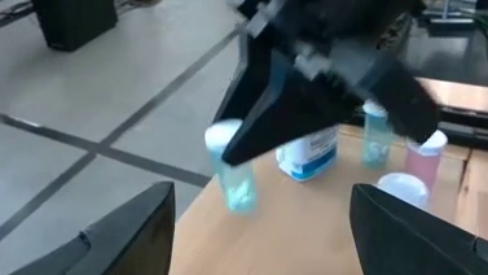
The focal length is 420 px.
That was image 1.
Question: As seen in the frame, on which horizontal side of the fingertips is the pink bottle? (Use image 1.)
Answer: right

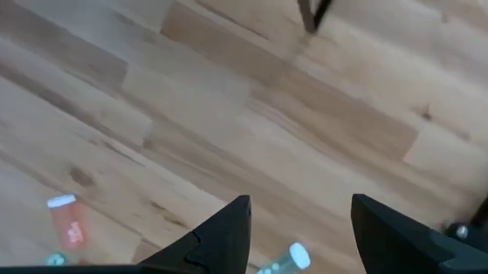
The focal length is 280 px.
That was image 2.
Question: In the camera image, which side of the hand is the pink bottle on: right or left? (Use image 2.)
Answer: left

